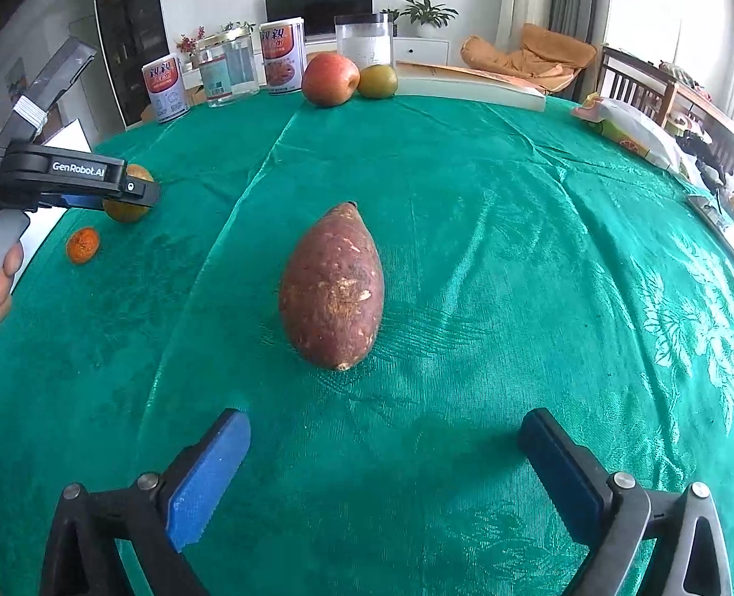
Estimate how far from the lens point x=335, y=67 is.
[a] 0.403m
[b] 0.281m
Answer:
b
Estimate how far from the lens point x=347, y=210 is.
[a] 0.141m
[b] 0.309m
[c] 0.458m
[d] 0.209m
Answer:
a
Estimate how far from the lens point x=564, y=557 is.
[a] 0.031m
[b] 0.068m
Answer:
b
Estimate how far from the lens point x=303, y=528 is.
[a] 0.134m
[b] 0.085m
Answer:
b
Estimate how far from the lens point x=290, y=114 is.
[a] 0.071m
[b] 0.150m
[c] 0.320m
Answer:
c
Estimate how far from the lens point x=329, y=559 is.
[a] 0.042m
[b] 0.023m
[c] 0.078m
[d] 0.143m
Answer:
c
